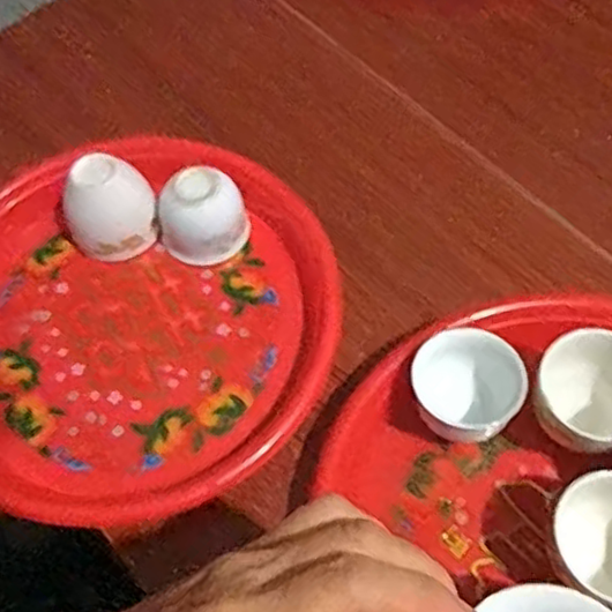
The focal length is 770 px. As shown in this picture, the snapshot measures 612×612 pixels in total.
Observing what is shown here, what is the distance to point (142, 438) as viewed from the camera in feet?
1.366

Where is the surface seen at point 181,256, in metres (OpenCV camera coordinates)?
(-0.076, -0.030, 0.467)

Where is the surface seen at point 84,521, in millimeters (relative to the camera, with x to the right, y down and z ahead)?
(-112, 109, 383)

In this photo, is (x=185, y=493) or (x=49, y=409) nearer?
(x=185, y=493)

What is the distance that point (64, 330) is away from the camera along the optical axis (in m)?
0.450

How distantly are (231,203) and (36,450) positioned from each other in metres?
0.177

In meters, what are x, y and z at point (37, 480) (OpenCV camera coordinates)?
(-0.141, 0.092, 0.396)

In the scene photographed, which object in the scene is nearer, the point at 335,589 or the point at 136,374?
the point at 335,589

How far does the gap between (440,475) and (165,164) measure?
258 mm

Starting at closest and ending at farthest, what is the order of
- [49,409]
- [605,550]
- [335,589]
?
[335,589] < [605,550] < [49,409]

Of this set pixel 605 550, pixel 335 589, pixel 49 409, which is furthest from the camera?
pixel 49 409

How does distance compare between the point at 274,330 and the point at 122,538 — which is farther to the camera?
the point at 274,330

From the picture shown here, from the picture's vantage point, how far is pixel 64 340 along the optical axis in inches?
17.63

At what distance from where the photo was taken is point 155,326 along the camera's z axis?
44.9 centimetres

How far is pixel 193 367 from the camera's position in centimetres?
43.5

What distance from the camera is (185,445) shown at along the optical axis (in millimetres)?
412

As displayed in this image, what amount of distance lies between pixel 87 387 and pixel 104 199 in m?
0.109

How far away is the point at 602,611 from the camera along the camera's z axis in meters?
0.316

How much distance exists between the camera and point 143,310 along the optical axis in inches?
17.88

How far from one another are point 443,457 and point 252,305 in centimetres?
14.2

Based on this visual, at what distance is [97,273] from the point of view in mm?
467

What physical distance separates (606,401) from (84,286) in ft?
0.999

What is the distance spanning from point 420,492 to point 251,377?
0.369 feet
